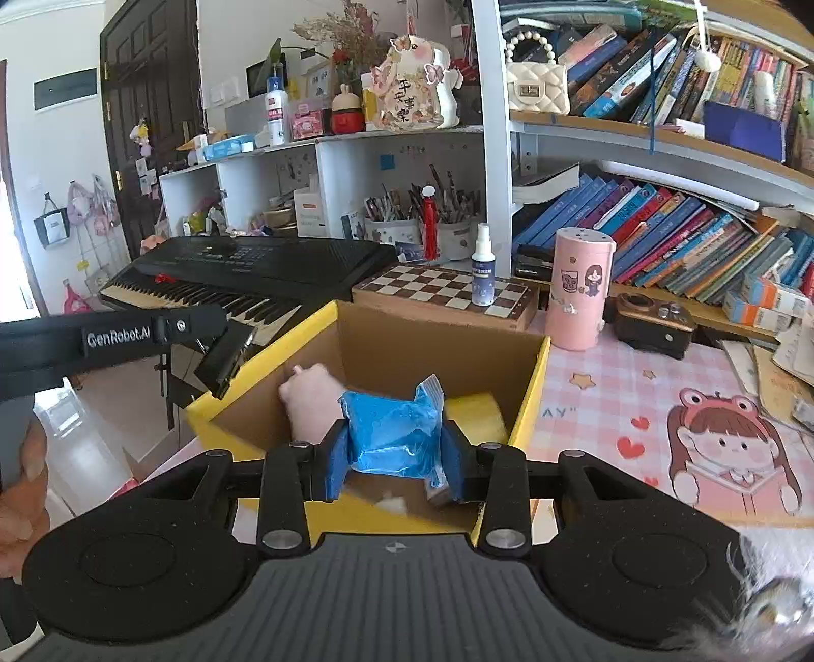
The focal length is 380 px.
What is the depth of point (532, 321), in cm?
57.9
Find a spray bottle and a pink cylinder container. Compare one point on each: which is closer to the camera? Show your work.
Spray bottle: pixel (482, 258), depth ≈ 50.8 cm
Pink cylinder container: pixel (583, 253), depth ≈ 43.7 cm
Depths: 43.7 < 50.8
Closer to the camera: pink cylinder container
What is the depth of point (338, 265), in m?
0.727
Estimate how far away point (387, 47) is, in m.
0.667
